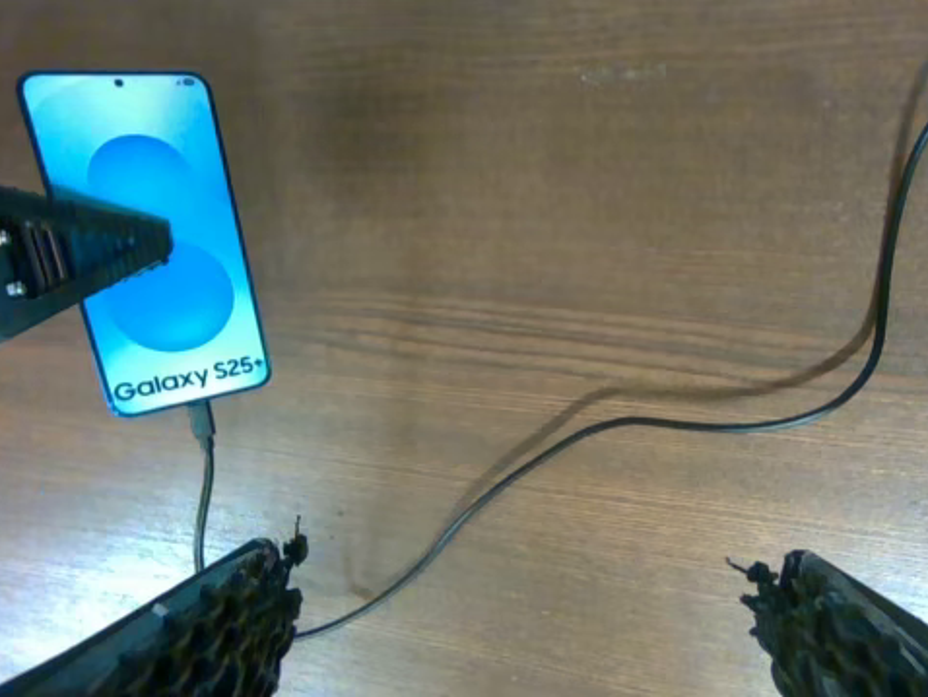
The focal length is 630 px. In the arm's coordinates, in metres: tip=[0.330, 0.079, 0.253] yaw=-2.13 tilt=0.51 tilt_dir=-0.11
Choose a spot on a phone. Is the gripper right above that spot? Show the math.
Phone: at (121, 125)
Going straight down, the gripper lands at: (651, 423)
Error right in the picture ~ -0.230 m
Error up in the picture ~ 0.141 m
Picture right, in the arm's axes = (cos(yaw), sin(yaw)) = (cos(-2.13), sin(-2.13)) = (-0.531, -0.848)
Picture up, in the arm's axes = (-sin(yaw), cos(yaw)) = (0.848, -0.531)
Move = error right * picture right + error up * picture up = -0.230 * (-0.531, -0.848) + 0.141 * (0.848, -0.531) = (0.242, 0.120) m
Goal = tip + move = (0.330, 0.079) + (0.242, 0.120) = (0.572, 0.199) m
Distance to move = sqrt(0.242**2 + 0.120**2) = 0.270 m
Lined up (within 0.02 m)? 0.270 >= 0.02, so no
